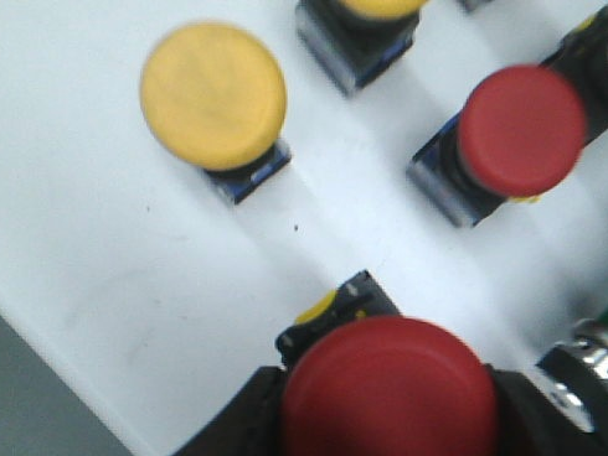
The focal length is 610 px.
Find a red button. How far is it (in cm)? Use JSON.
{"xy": [390, 403], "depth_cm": 10.5}
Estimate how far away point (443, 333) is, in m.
0.11
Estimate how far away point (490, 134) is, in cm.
17.8
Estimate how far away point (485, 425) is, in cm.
10.8
